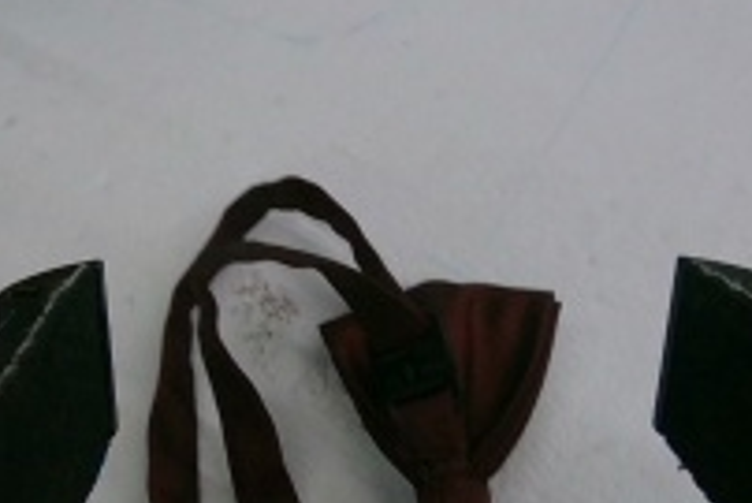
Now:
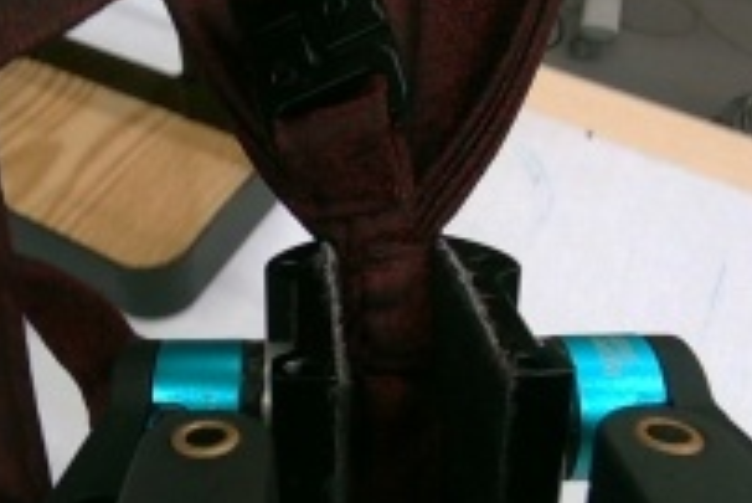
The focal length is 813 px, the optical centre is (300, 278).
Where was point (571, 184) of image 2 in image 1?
out of view
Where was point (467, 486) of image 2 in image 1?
on the gripper
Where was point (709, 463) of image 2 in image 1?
on the gripper
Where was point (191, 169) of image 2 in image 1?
out of view
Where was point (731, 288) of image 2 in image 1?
out of view
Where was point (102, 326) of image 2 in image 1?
on the gripper
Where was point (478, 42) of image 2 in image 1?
moved
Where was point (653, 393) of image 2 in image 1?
on the gripper
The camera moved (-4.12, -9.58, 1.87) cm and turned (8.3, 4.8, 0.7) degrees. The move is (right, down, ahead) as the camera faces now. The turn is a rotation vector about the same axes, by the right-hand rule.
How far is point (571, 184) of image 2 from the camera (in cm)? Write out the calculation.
Same point in image 1: out of view, so can't triangulate
Estimated depth ~ 34.9 cm
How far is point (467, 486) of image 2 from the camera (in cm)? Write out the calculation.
Same point in image 1: it moves with the camera, so can't triangulate
Estimated depth ~ 8.6 cm
